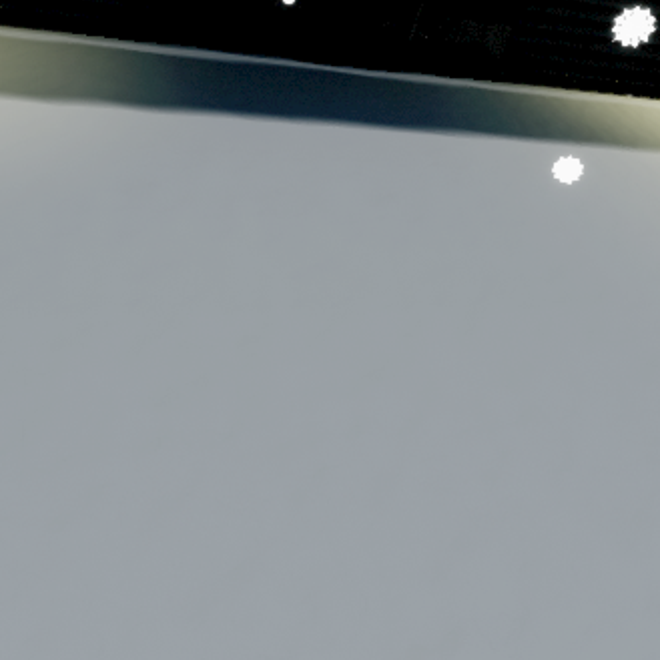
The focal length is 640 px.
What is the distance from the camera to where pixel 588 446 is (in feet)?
7.77

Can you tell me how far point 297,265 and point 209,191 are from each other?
26.1 inches

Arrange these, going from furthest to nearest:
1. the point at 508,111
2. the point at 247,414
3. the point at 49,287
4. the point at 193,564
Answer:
the point at 508,111 > the point at 49,287 > the point at 247,414 > the point at 193,564

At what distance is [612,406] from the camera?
8.44 feet

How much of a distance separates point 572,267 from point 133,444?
2396 mm

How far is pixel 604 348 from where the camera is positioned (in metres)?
2.87

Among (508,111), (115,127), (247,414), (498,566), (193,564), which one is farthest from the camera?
(508,111)

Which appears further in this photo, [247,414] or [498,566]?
[247,414]

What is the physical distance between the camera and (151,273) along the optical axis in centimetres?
240

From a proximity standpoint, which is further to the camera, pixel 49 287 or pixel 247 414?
pixel 49 287

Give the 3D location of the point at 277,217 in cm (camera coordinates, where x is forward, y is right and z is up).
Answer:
(297, -26, 54)

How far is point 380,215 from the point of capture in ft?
10.6

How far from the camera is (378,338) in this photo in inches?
98.2

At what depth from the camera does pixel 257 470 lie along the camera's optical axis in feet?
6.20

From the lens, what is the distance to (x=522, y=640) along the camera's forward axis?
1.74 meters

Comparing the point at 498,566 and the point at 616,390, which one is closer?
the point at 498,566

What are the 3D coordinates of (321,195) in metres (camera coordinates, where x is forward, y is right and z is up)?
(3.27, -0.05, 0.70)

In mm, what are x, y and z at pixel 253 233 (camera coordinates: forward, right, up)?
(2817, -350, 440)

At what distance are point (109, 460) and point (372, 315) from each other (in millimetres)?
1216

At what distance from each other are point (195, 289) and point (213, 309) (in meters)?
0.12

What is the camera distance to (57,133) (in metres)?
3.05

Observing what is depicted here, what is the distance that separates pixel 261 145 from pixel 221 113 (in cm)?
44

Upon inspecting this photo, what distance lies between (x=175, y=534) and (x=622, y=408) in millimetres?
1749
